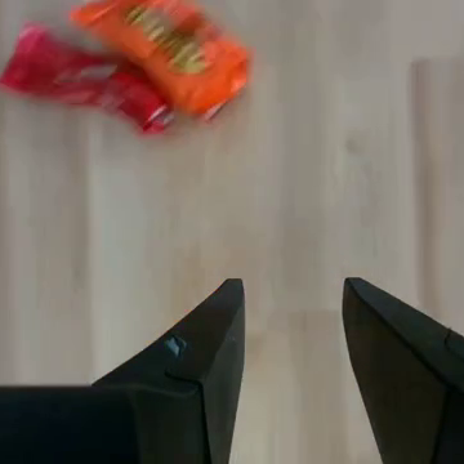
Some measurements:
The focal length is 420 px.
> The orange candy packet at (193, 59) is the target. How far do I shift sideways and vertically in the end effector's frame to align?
left 4.6 cm, then up 6.1 cm
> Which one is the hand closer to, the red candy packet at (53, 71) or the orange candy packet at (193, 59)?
orange candy packet
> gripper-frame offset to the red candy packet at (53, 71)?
left 11.7 cm, then up 5.6 cm, then forward 12.8 cm
